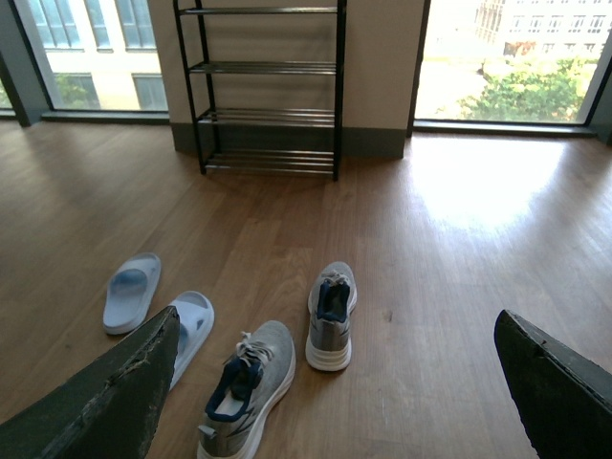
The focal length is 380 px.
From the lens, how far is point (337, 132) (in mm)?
1340

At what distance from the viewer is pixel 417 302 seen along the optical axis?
829 millimetres

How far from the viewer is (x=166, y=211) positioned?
3.826 feet

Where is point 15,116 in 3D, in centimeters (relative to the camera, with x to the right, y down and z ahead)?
(-142.6, -57.9, 185.1)

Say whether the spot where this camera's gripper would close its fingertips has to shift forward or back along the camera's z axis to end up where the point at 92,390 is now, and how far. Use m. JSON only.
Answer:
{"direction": "back", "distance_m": 0.032}

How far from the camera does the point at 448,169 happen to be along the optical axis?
144.2cm

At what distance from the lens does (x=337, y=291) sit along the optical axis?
66.6 cm

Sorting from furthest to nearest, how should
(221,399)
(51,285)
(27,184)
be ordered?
(27,184) > (51,285) > (221,399)

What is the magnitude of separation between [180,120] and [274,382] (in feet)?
4.056

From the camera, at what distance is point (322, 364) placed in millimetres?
679

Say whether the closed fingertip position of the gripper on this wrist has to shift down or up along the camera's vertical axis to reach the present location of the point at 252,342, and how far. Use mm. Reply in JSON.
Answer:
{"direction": "down", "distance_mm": 151}

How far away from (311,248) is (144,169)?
31.71 inches

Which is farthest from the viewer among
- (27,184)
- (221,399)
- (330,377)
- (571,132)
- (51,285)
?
(571,132)

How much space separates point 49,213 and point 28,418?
1.322 metres

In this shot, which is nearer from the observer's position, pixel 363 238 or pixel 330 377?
pixel 330 377

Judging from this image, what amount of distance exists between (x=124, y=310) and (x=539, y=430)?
83.4 centimetres

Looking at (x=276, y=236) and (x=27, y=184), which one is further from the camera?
(x=27, y=184)

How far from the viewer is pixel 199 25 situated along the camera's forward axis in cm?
127.7

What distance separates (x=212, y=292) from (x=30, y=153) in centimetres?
125.7

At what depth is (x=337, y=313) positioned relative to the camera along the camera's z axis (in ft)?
2.177

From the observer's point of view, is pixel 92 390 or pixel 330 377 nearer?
pixel 92 390

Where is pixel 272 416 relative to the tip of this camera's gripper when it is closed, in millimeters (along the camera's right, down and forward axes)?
(-63, 273, 513)

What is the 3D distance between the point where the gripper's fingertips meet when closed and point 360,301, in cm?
74.8

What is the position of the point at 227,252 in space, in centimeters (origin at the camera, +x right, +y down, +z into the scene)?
(-20.4, 4.9, 98.2)

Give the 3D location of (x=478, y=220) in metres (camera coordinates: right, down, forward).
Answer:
(0.514, -0.040, 1.130)

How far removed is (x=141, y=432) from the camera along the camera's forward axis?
0.081 m

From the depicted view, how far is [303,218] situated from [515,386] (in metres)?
1.048
